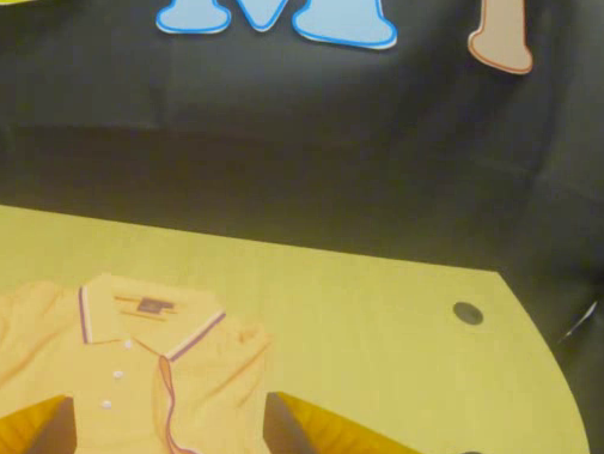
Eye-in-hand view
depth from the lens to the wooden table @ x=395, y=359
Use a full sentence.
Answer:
From the lens, the wooden table @ x=395, y=359 is about 41.6cm away.
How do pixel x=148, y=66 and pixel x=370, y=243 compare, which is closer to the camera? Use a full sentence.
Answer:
Weighing pixel x=148, y=66 against pixel x=370, y=243 for camera distance, the nearer is pixel x=148, y=66.
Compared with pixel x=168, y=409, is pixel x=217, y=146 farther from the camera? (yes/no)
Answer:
yes
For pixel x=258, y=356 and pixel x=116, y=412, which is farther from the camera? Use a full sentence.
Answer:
Of pixel x=258, y=356 and pixel x=116, y=412, the camera is farther from pixel x=258, y=356.
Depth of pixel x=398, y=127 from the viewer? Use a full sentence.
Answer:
The distance between the lens and pixel x=398, y=127 is 55.8cm.
